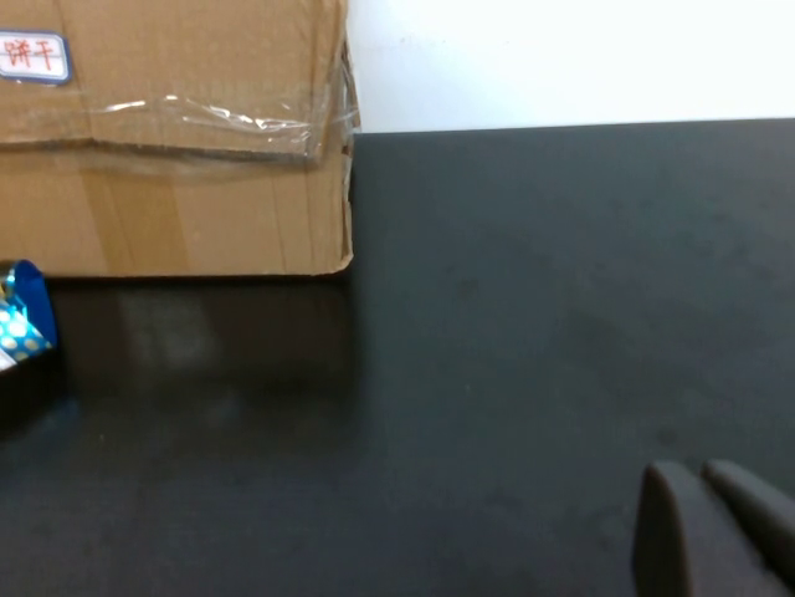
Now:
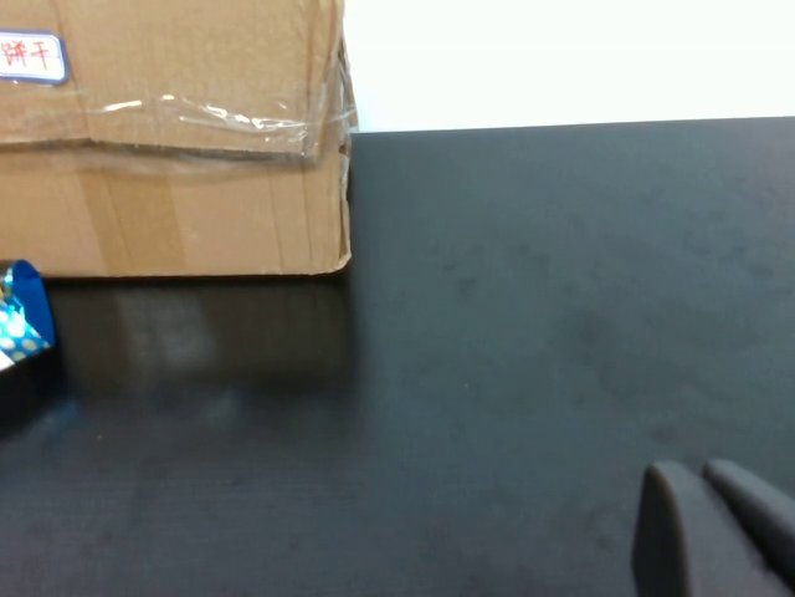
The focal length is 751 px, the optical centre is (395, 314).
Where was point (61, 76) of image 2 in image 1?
[64, 76]
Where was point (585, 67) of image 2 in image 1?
[588, 69]
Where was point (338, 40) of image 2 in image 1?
[341, 41]
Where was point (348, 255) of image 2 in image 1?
[350, 256]
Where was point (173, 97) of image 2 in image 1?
[176, 98]
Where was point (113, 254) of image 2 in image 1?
[115, 254]
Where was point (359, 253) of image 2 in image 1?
[361, 253]
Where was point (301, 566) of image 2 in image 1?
[302, 567]
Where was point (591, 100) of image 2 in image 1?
[594, 101]
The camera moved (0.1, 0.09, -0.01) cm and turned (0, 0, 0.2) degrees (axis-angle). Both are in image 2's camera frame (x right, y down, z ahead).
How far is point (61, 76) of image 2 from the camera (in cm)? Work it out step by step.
In image 1: (64, 76)
Lens distortion: small
Without the rotation = (64, 76) rotated by (0, 0, -0.2) degrees = (63, 77)
Shift in x = 63 - 61 = 2 px, too small to triangulate
Depth by eye ≈ 36.3 cm
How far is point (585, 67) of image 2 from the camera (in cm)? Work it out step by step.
In image 1: (588, 69)
Lens distortion: small
Without the rotation = (588, 69) rotated by (0, 0, -0.2) degrees = (587, 68)
Shift in x = 587 - 585 = 2 px, too small to triangulate
Depth by eye ≈ 62.2 cm
